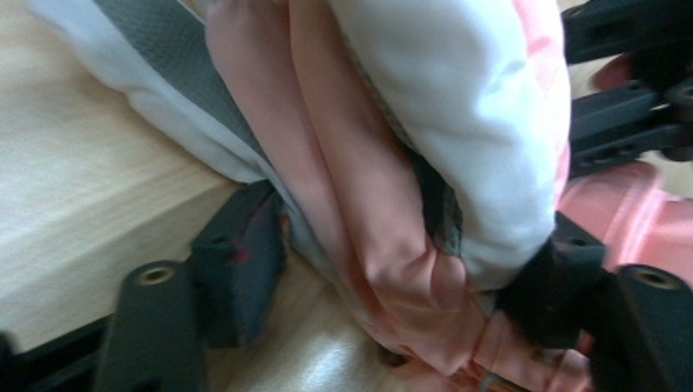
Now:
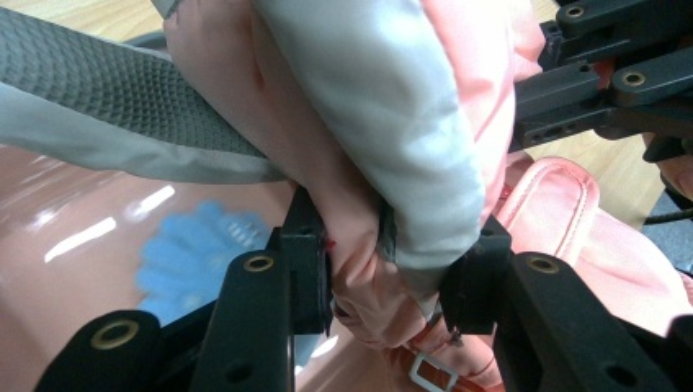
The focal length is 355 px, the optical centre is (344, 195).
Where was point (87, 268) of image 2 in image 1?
out of view
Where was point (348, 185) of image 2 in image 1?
moved
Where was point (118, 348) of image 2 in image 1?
on the gripper
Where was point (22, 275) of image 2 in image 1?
out of view
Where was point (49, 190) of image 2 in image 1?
out of view
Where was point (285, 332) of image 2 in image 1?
on the gripper
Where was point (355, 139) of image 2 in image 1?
moved
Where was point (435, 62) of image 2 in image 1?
moved
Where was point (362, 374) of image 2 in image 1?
out of view
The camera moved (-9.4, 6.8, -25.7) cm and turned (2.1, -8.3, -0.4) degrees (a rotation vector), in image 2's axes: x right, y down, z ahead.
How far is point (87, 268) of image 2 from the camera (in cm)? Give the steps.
Same point in image 1: out of view, so can't triangulate
Depth ≈ 23.4 cm
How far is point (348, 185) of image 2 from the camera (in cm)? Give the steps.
Same point in image 1: it moved, so can't triangulate
Depth ≈ 7.8 cm
